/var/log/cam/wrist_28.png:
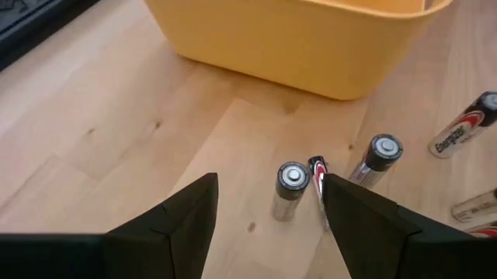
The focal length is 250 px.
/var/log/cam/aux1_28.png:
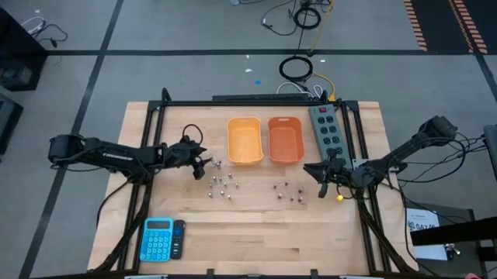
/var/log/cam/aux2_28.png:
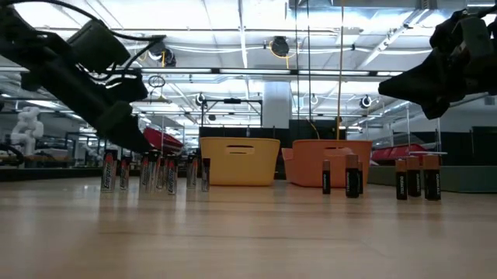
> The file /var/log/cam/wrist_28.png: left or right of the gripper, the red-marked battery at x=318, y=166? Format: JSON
{"estimate": "right"}
